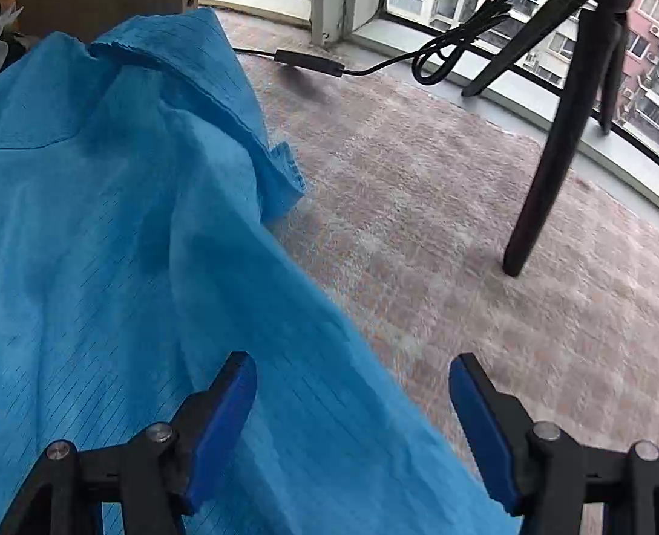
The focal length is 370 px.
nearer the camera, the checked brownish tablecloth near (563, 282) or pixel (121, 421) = pixel (121, 421)
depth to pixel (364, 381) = 5.5 in
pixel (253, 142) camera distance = 6.7 in
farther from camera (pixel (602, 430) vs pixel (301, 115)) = pixel (301, 115)
